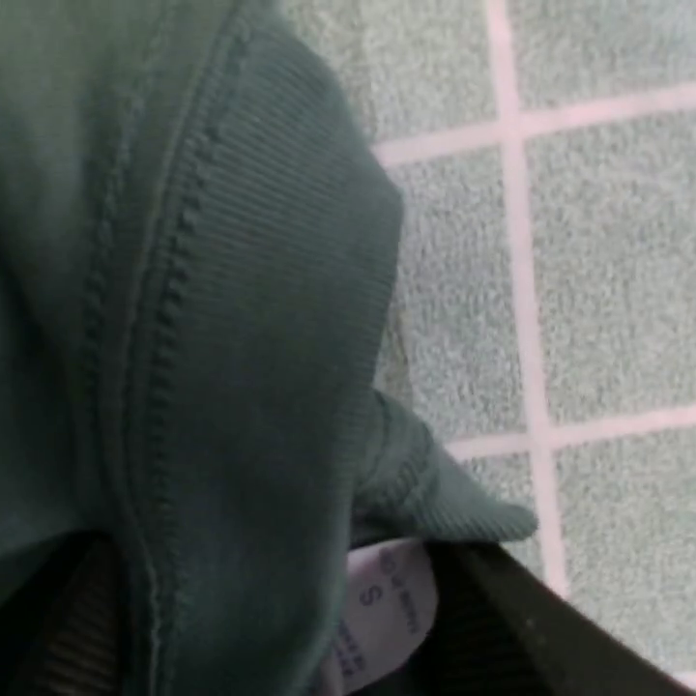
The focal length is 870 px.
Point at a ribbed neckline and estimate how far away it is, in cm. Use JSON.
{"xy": [273, 243], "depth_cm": 11.2}
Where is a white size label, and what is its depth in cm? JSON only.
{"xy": [384, 599], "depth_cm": 11.6}
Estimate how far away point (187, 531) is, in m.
0.116
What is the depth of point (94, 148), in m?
0.114
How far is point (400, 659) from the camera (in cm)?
11.6
